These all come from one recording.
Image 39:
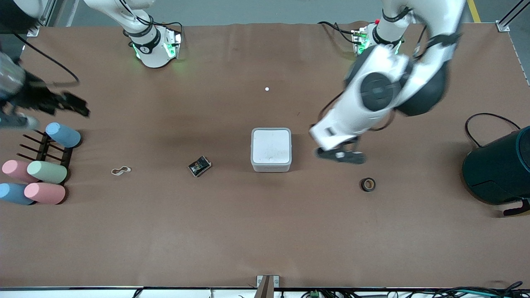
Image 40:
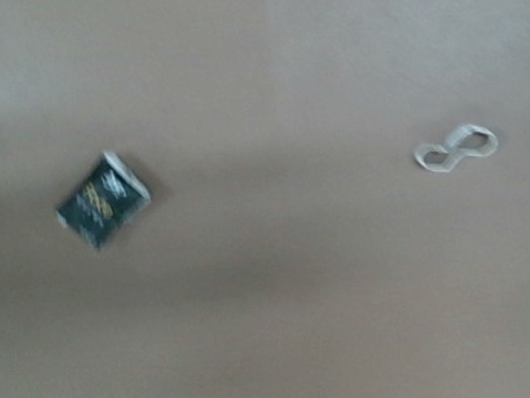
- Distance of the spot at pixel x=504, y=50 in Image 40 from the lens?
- It's 496 millimeters away.
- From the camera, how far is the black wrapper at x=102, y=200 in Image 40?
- Somewhere near 551 millimeters.
